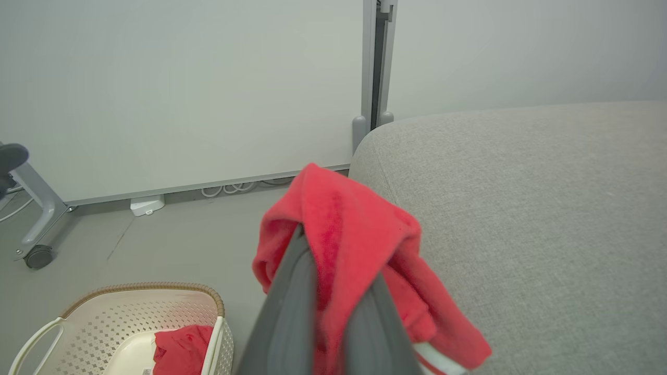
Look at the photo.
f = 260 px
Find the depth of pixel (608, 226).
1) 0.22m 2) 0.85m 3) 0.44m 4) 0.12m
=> 1) 0.22m
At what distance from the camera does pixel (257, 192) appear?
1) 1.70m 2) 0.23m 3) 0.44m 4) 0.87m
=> 4) 0.87m
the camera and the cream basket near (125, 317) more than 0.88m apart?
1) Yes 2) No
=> 2) No
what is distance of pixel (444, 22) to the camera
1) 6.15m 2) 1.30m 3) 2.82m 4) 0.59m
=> 4) 0.59m
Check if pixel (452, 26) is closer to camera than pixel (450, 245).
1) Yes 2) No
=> 2) No
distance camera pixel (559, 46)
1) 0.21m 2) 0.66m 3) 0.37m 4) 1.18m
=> 2) 0.66m
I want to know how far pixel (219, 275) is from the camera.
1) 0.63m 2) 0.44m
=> 1) 0.63m
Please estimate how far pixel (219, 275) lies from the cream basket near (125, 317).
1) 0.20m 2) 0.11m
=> 1) 0.20m
